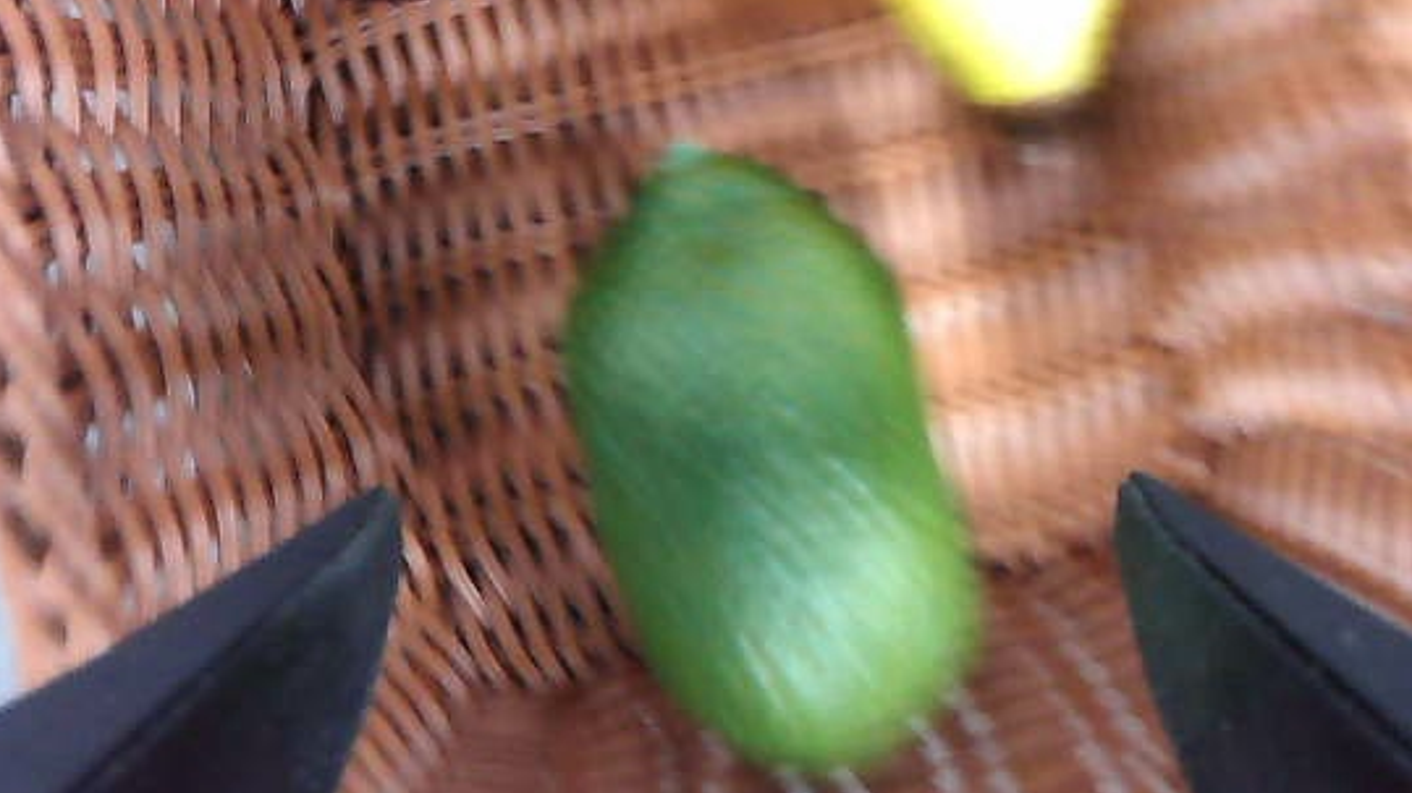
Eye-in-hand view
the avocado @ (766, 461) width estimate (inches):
1.8
